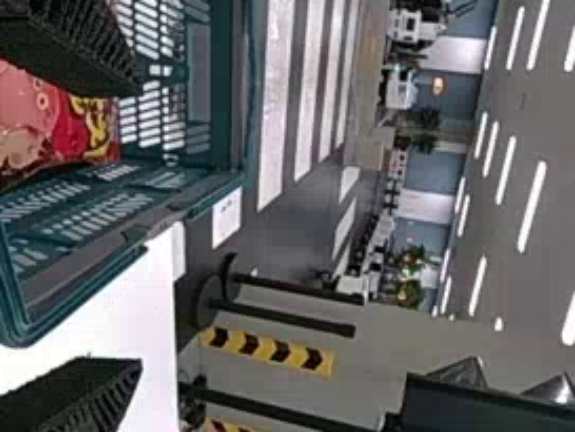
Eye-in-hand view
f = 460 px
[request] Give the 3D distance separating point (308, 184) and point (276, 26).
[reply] 1.94 m
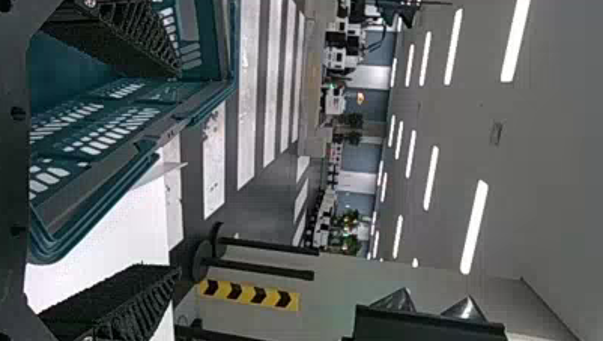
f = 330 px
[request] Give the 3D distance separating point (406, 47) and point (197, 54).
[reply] 11.75 m
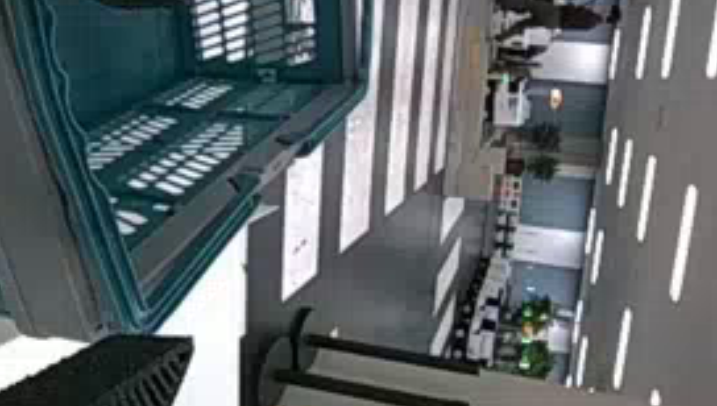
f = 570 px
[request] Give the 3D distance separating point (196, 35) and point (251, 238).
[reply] 1.88 m
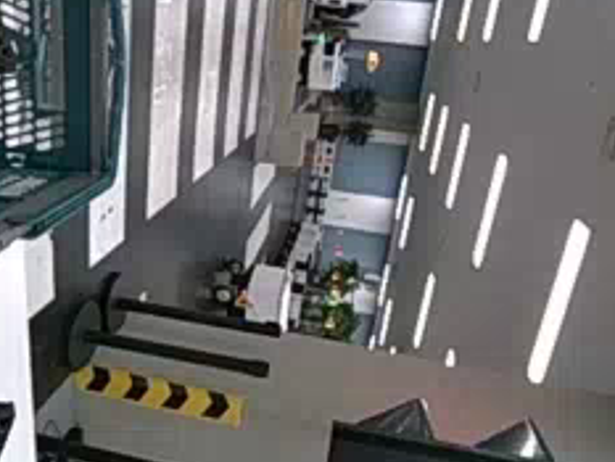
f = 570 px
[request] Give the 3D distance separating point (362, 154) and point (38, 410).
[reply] 12.99 m
